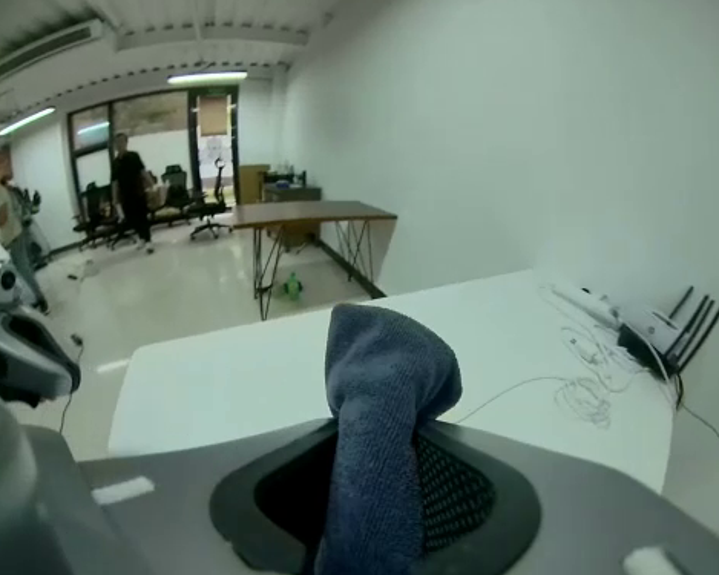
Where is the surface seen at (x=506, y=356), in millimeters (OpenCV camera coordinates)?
(248, 114, 334)

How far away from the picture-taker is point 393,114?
128.3 centimetres

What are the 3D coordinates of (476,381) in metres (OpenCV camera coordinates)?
(0.168, 0.134, 0.292)

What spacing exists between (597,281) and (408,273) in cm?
101.2

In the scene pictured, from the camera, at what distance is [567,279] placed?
0.64 metres

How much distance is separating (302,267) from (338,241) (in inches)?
16.98

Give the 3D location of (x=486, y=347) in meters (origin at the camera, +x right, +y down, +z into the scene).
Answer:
(0.219, 0.102, 0.355)

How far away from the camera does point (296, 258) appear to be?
2.50 metres

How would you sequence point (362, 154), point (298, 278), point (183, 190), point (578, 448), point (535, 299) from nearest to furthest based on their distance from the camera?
point (578, 448)
point (535, 299)
point (362, 154)
point (298, 278)
point (183, 190)

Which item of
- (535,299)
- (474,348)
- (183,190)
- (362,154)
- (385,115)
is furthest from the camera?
(183,190)

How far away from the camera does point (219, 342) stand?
1.115 ft

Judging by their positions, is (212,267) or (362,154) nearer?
(362,154)

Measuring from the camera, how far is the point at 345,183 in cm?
194.6

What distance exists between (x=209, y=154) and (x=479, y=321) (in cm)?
477.3

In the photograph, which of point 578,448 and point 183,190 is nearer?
point 578,448

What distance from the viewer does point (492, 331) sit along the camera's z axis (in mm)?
395

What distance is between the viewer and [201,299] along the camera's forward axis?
182.1cm

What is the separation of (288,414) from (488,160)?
1.11 meters

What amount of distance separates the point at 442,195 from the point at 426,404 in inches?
47.26

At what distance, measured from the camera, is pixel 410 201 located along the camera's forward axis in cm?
131.7

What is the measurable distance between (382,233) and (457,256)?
2.170ft

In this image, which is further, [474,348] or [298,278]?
[298,278]

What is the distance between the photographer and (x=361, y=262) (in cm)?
195.0
